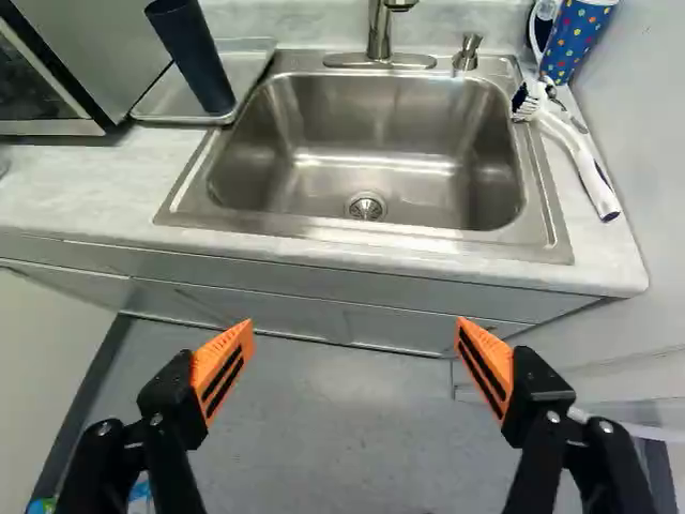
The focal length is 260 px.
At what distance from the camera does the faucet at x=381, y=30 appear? It's 514 mm away.
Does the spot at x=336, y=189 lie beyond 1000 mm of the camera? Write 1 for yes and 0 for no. 0
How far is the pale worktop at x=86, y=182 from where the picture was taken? Approximately 462 mm.
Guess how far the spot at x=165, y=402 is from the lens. Depth: 105 mm.
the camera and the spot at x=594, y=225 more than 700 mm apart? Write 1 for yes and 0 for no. 0
